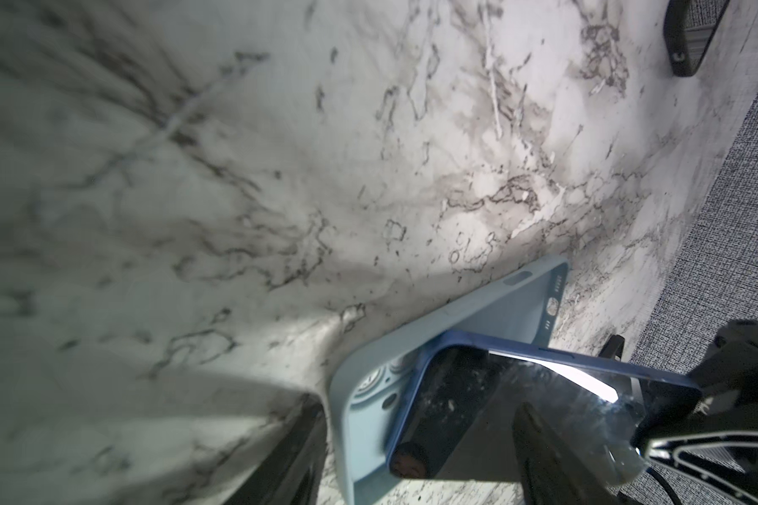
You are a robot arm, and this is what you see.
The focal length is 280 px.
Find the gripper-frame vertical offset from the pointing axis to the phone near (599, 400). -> Down 2.9 cm.
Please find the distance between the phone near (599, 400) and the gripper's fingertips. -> 9.7 cm.
